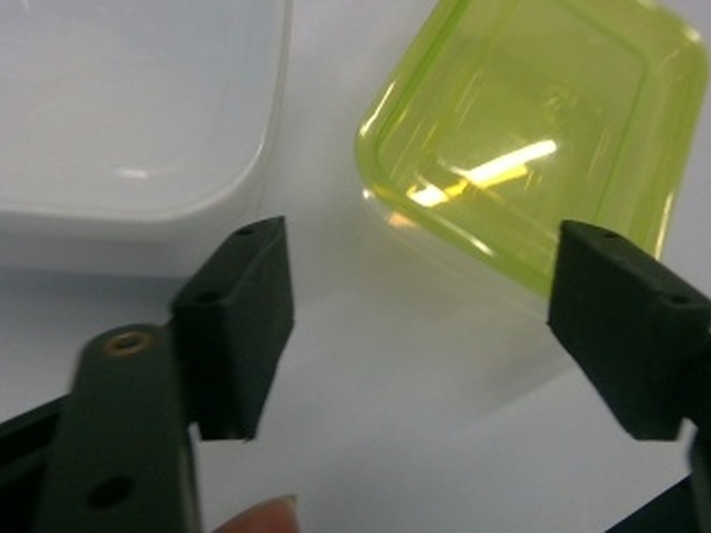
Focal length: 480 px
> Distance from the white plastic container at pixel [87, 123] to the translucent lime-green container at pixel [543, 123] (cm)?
19.1 centimeters.
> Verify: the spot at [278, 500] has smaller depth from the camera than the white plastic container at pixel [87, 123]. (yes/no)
Yes.
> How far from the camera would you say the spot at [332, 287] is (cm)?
18.2 centimeters.
